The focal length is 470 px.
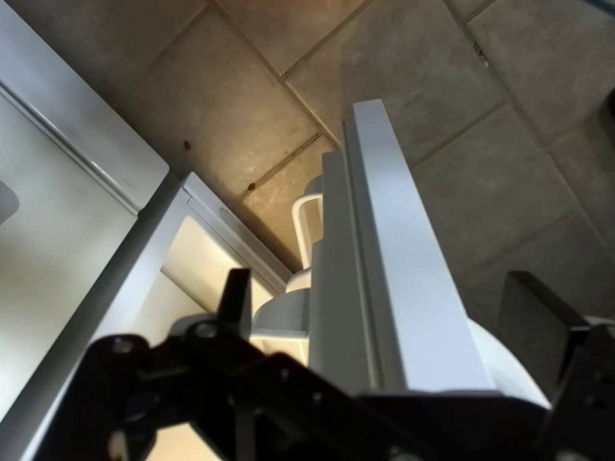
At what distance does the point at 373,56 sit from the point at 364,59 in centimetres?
1.5

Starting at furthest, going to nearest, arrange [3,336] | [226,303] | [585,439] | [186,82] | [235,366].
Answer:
[186,82], [3,336], [226,303], [235,366], [585,439]

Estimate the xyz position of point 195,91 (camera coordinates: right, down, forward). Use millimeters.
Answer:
(-207, -255, 856)

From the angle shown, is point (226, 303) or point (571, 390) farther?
point (226, 303)

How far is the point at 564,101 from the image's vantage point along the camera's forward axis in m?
0.873

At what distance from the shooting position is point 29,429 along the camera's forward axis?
0.432m

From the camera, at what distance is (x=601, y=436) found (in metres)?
0.077

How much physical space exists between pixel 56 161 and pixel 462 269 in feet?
2.730

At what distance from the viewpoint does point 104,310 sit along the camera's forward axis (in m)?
0.535

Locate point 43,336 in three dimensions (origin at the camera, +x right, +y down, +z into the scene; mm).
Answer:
(-299, 120, 520)

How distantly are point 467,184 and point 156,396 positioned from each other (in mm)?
926

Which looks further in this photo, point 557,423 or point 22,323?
point 22,323

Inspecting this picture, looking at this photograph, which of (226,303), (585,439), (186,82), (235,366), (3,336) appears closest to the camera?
(585,439)

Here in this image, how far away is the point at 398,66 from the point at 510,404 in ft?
2.690

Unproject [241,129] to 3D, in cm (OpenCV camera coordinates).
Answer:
(-12.6, -19.3, 89.2)

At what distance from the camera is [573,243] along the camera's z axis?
102.3 centimetres

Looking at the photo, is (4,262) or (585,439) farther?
(4,262)

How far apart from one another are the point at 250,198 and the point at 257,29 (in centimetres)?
32.2

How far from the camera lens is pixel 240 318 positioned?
127 mm

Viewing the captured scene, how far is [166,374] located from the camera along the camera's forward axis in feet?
0.358

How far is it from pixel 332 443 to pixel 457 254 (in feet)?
3.349

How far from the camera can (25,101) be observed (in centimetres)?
70.7

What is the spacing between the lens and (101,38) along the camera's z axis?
0.809 m
